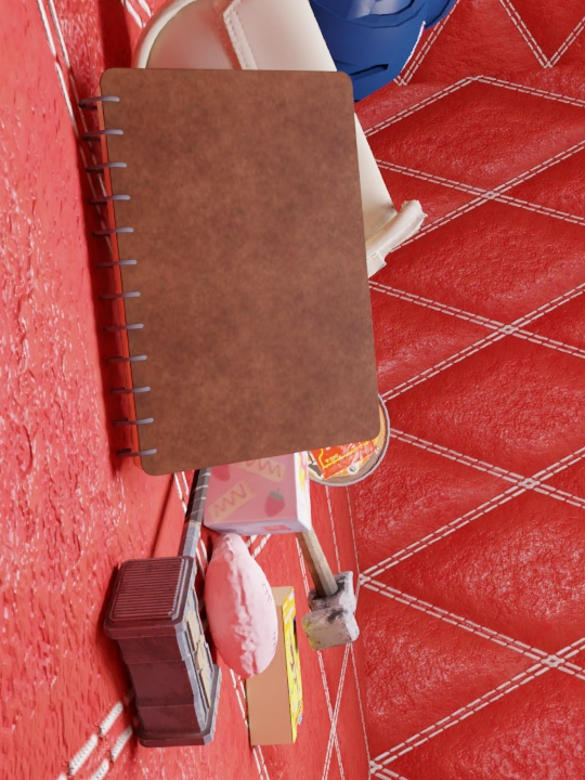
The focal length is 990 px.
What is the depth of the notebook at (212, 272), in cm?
58.5
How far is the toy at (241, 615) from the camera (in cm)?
78.0
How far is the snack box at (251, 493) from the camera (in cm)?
82.4
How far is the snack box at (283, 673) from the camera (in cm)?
94.5
